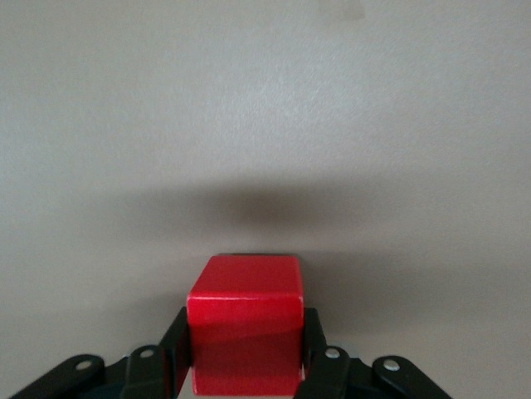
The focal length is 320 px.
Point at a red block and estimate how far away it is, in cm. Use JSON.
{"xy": [246, 307], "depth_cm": 12.9}
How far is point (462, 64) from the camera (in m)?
0.168
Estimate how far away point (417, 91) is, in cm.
17.1
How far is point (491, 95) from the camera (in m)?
0.170
